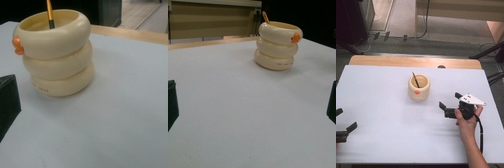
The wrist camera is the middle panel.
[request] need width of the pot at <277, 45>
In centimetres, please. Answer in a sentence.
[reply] Edge to edge, the pot at <277, 45> spans 9.7 centimetres.
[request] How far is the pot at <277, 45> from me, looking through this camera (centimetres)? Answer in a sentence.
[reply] The pot at <277, 45> is at a depth of 34.0 centimetres.
